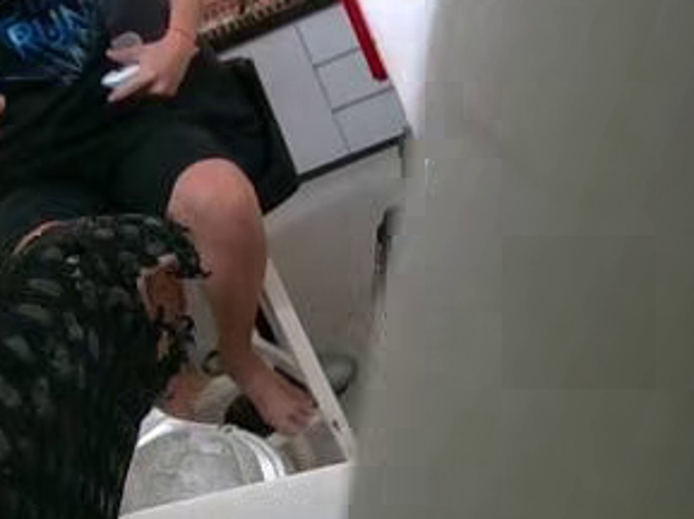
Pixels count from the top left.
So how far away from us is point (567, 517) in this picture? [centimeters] 6.1 cm
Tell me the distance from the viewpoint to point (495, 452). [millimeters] 54 mm
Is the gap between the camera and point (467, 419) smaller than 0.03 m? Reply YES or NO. NO
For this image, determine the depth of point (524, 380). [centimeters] 5.5 cm
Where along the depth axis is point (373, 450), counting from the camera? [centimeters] 5.5 cm
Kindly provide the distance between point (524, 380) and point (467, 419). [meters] 0.005 m
